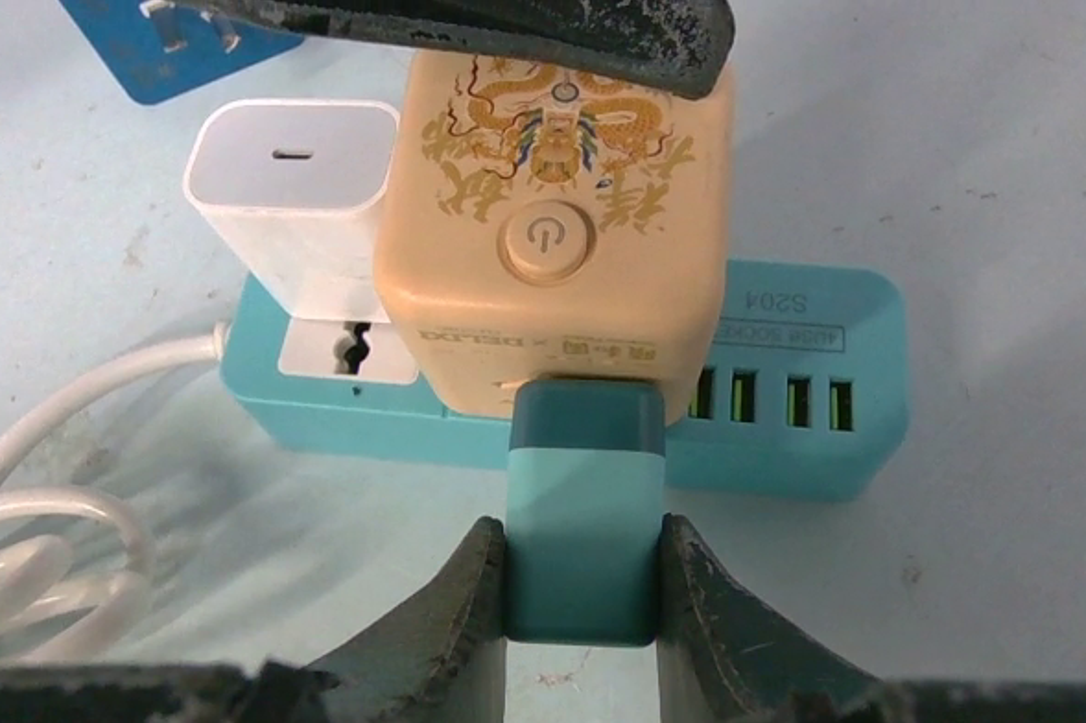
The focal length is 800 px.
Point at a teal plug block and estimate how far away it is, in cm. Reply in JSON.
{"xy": [589, 467], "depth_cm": 13.1}
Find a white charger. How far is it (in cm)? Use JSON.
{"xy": [290, 157], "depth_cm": 15.4}
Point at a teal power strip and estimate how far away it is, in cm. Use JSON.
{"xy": [790, 430], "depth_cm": 17.4}
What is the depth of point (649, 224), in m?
0.127
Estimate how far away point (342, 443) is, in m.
0.200
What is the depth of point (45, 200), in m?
0.243
